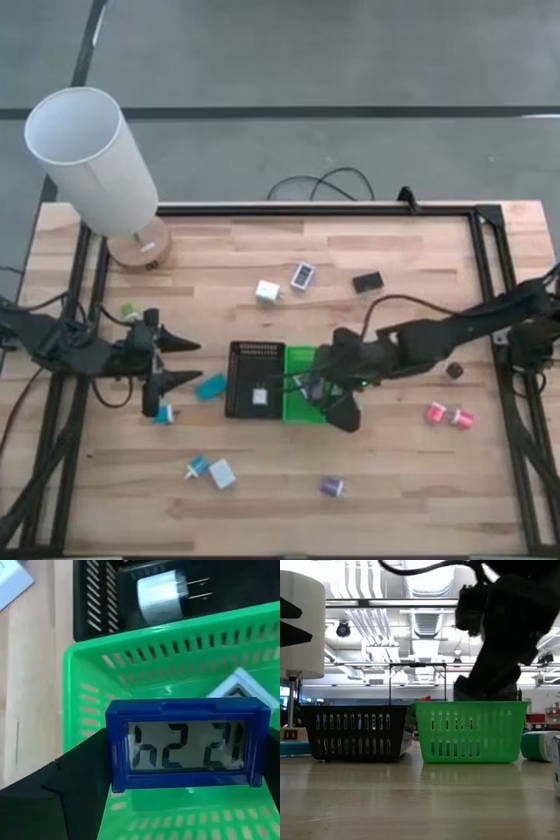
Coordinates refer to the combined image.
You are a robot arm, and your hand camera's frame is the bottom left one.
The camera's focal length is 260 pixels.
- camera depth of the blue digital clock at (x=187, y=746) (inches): 3.8
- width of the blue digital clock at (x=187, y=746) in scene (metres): 0.034
